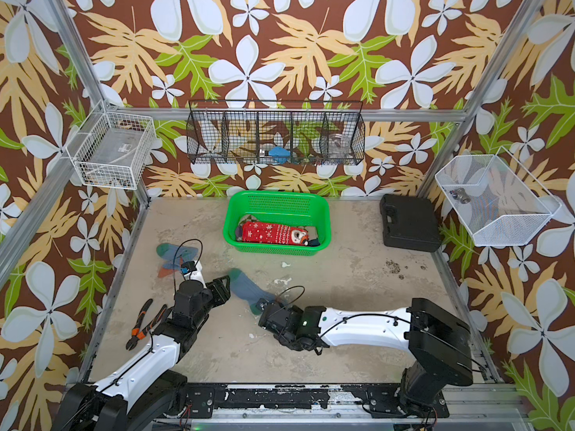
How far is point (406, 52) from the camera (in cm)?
81.6
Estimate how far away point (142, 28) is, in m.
0.772
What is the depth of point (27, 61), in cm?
65.6
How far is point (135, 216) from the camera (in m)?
1.206
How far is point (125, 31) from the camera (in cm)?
77.7
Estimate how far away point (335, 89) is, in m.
0.903
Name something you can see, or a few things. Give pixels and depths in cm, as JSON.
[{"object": "cream purple striped sock", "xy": [313, 240], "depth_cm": 105.4}, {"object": "brown argyle sock", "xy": [249, 217], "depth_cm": 111.4}, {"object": "red christmas sock", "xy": [251, 231], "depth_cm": 106.0}, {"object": "green plastic basket", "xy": [292, 223], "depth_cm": 114.0}, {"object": "black wire shelf basket", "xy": [234, 131], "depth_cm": 99.7}, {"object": "white wire basket", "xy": [110, 150], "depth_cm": 86.2}]
